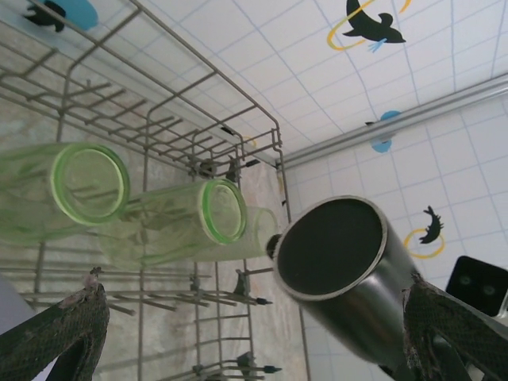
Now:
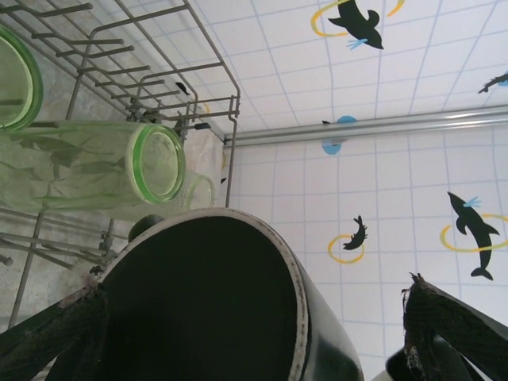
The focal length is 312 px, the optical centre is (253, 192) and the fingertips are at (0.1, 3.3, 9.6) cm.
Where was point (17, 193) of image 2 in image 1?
[123, 258]
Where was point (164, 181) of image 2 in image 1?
[231, 222]
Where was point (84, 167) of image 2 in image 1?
[168, 227]
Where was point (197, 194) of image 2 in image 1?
[261, 224]
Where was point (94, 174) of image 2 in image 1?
[176, 231]
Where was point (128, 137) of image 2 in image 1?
[195, 196]
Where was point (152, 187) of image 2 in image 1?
[222, 231]
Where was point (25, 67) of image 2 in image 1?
[114, 164]
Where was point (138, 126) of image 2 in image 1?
[201, 185]
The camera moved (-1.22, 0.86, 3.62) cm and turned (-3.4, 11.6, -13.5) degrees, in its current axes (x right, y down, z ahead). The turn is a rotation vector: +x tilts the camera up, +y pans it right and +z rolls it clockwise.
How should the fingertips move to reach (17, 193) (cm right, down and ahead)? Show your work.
Same point in image 1: (123, 258)
Lens distortion: small, but there's too little parallax to triangulate reliably
Depth by eye ≈ 25.5 cm
Right of the camera ≈ -19.6 cm
Down from the camera ≈ 0.1 cm
From the fingertips = (right, down, depth) - fingertips = (-19.6, 0.1, 25.5) - (0.1, 3.3, 9.6) = (-19.7, -3.2, 15.9) cm
Between the fingers? no
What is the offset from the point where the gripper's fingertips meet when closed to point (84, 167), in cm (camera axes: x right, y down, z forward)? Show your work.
Same point in image 1: (168, 227)
Lens distortion: small, but there's too little parallax to triangulate reliably
Depth by eye ≈ 22.0 cm
Right of the camera = (x - centre x) · depth / focal length = (84 - 253) · 22.0 / 312 = -11.9 cm
Down from the camera = (y - centre y) · depth / focal length = (167 - 192) · 22.0 / 312 = -1.8 cm
From the fingertips = (right, down, depth) - fingertips = (-11.9, -1.8, 22.0) - (0.1, 3.3, 9.6) = (-12.0, -5.1, 12.4) cm
Between the fingers? no
